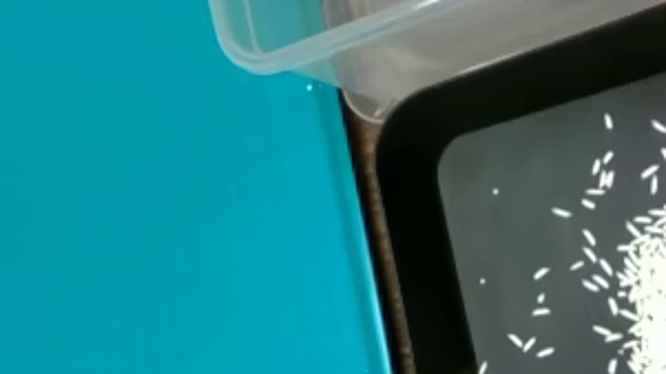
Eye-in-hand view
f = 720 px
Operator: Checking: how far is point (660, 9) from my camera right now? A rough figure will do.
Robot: In this image, the depth of point (660, 9) is roughly 24 centimeters.
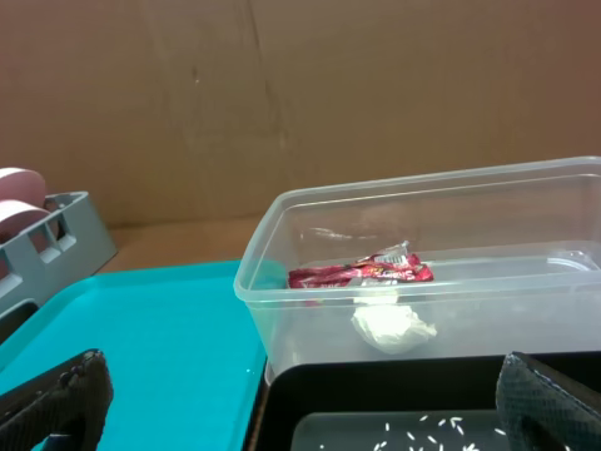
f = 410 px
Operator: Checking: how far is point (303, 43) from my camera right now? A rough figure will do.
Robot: In this image, the depth of point (303, 43) is roughly 53 centimeters.
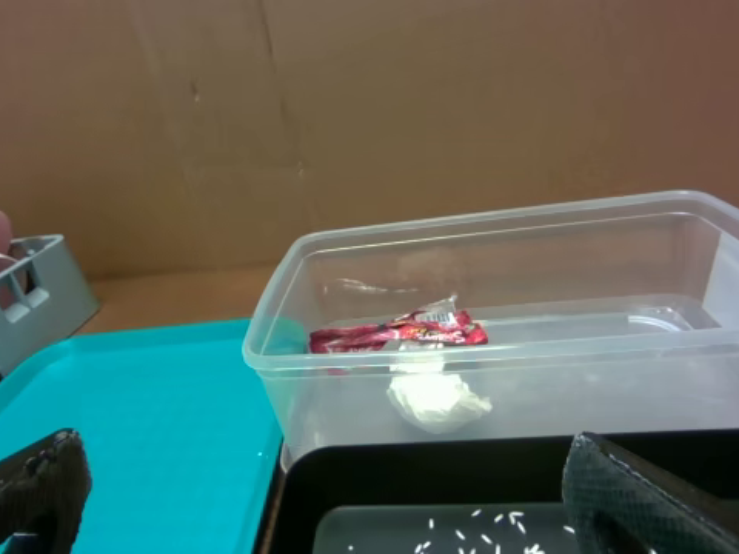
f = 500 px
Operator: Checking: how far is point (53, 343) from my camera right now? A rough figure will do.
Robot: In this image, the depth of point (53, 343) is roughly 53 centimeters.
